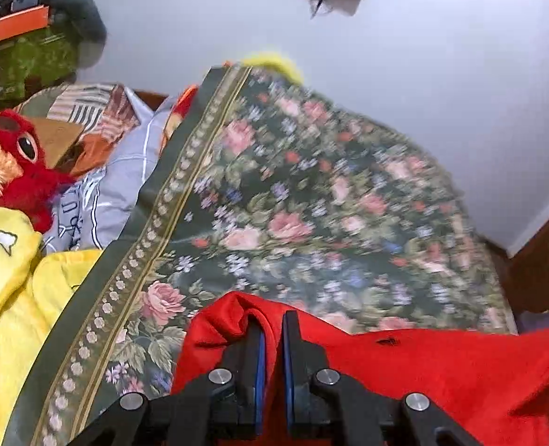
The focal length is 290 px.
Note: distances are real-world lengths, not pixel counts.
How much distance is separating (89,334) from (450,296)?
1.375 ft

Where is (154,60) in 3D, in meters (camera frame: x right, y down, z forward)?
(-0.567, -0.791, 1.141)

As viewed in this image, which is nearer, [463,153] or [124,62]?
[124,62]

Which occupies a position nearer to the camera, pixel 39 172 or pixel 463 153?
pixel 39 172

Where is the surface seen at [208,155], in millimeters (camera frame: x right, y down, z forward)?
(-90, -94, 385)

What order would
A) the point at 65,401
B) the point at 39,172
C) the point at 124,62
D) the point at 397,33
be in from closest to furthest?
the point at 65,401
the point at 39,172
the point at 397,33
the point at 124,62

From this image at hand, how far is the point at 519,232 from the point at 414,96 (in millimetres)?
1488

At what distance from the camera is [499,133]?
3.959 feet

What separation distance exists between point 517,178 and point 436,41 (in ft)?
3.498

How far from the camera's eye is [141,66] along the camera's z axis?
3.787 ft

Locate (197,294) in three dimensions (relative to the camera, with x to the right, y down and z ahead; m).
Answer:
(-0.085, 0.078, 0.303)

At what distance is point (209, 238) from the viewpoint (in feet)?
1.235

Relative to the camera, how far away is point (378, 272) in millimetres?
342

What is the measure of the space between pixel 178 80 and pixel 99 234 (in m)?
1.185

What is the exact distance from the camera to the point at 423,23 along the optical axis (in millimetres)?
930

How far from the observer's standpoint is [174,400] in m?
0.066

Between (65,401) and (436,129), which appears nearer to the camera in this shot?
(65,401)

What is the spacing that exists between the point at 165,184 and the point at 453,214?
1.709 ft

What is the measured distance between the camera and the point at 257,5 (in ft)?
3.193

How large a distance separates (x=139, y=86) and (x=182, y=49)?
29.7cm

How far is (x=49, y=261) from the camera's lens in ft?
0.792

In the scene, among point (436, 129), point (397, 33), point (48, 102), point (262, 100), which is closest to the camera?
point (262, 100)

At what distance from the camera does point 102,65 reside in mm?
1125
